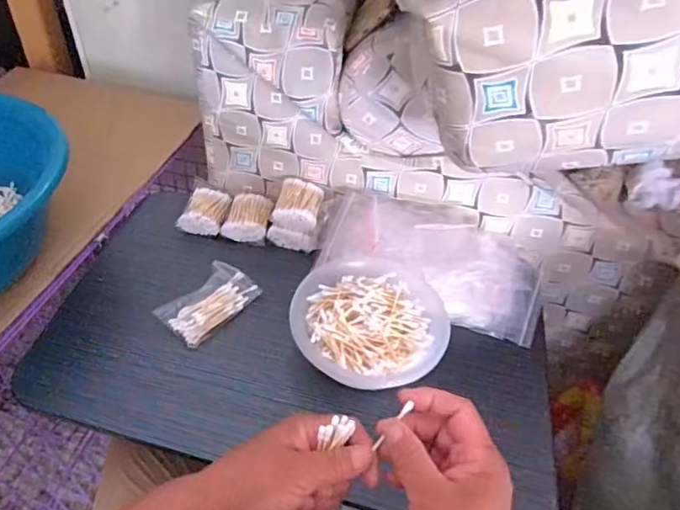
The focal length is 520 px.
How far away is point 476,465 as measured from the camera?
34.5 centimetres

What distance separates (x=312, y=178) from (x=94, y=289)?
1.102 feet

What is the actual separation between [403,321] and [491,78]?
0.260 m

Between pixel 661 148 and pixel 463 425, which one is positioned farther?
pixel 661 148

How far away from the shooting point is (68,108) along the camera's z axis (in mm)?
1095

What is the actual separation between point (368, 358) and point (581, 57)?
12.91 inches

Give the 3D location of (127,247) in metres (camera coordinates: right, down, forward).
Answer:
(-0.302, -0.010, 0.695)

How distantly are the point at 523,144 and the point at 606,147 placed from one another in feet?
0.224

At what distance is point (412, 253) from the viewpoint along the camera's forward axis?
2.149ft

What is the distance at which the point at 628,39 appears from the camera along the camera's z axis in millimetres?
411

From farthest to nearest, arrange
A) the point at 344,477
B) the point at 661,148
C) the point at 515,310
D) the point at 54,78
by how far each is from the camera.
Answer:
the point at 54,78, the point at 515,310, the point at 661,148, the point at 344,477

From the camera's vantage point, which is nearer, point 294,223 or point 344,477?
point 344,477

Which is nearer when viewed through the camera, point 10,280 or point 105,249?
point 10,280

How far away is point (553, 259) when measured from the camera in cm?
75.3

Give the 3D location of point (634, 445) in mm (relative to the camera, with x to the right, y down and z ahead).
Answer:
(351, 231, 682)

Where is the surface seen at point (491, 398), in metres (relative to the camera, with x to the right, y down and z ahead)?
(0.163, 0.160, 0.605)

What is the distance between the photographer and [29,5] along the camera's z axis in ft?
3.120

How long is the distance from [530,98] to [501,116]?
0.027 meters

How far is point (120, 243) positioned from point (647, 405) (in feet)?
2.310

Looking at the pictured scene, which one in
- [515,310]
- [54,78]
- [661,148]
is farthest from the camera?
[54,78]

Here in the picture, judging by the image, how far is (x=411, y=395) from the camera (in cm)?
38.1

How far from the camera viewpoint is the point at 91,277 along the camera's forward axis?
667 mm

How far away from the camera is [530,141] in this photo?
48.5 cm
